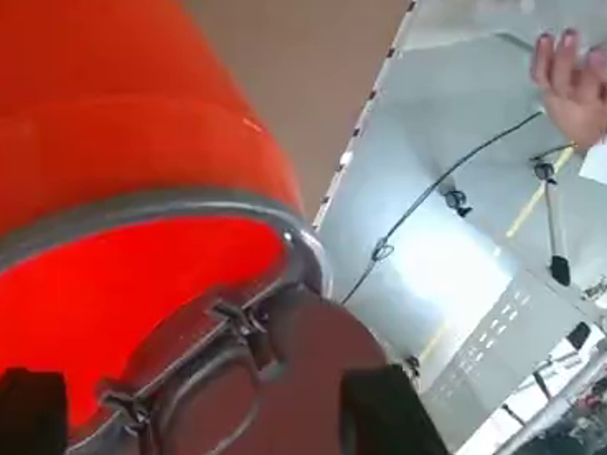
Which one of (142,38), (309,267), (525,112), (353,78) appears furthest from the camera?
(525,112)

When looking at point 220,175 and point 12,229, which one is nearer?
point 12,229

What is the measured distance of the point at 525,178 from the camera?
2.52 meters

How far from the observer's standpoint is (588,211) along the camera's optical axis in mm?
3104

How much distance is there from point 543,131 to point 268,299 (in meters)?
2.27

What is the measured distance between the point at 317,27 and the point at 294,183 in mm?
233

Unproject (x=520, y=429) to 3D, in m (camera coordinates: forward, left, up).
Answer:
(2.326, -0.743, -0.695)

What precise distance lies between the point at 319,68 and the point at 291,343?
0.880ft

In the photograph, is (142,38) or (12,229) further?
(142,38)

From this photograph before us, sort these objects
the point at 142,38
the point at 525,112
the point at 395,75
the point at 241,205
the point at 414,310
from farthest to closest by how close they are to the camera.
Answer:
1. the point at 414,310
2. the point at 525,112
3. the point at 395,75
4. the point at 142,38
5. the point at 241,205

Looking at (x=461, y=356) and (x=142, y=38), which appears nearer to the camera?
(x=142, y=38)

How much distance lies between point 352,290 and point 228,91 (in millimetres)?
2288

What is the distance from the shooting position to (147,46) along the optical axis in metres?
0.20

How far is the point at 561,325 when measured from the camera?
7.219 feet

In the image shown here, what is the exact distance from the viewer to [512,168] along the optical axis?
240.6 centimetres

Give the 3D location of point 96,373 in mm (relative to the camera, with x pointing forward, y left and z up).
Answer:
(268, 88, -62)

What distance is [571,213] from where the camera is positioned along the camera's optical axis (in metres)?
3.01

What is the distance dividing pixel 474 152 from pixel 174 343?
2037 mm

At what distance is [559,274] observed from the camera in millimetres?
2238

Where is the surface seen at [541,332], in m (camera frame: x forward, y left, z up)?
(2.264, -0.802, -0.351)

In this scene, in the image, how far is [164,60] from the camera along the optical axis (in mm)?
204

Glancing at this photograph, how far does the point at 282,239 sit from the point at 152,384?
8.9 cm

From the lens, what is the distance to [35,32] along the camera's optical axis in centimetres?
19.0
